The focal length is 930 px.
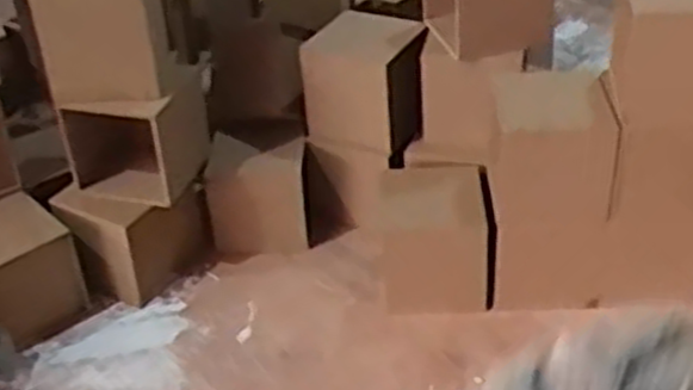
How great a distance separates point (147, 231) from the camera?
99.5 cm

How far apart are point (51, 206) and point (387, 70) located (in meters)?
0.39

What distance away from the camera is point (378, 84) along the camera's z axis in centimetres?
100.4

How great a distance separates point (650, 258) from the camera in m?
0.94

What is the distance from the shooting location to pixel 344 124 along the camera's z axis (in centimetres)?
105.6

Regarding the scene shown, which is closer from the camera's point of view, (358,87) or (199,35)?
(358,87)

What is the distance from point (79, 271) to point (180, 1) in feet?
1.33

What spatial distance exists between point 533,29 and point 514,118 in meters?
0.10

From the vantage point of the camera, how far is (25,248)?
952 millimetres

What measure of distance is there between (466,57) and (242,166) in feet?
0.92

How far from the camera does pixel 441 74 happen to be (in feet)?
3.25

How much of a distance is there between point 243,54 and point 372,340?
394mm

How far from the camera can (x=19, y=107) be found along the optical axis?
1.41m

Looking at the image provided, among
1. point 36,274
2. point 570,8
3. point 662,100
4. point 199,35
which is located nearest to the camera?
point 662,100

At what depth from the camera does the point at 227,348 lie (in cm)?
99.8

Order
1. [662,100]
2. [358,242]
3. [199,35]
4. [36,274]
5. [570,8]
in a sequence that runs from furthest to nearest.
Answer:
[570,8]
[199,35]
[358,242]
[36,274]
[662,100]

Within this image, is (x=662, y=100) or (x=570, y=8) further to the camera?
(x=570, y=8)

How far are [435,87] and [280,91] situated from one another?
18.3cm

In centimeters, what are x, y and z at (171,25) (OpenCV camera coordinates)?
(-19.7, -19.0, 104.2)

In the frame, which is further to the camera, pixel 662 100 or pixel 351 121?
pixel 351 121

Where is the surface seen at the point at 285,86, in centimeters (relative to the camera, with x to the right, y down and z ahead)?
(-6.9, -12.4, 105.7)

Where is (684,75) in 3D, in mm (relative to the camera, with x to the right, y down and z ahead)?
(302, -107, 823)

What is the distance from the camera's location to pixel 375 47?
1.00 metres
